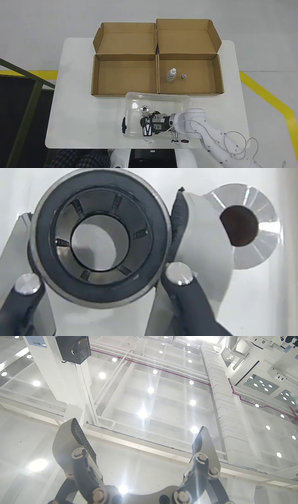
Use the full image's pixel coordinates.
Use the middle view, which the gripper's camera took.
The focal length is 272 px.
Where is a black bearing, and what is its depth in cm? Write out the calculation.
Position in the image: (99, 182)
Endpoints: (30, 237), (170, 237)
Span in pixels = 170 − 30 = 140 px
Physical span ≈ 5.3 cm
Depth = focal length × physical span / span in pixels = 272 × 5.3 / 140 = 10.3 cm
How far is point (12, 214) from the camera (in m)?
0.163
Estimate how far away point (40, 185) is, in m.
0.166
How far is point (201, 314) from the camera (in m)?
0.077
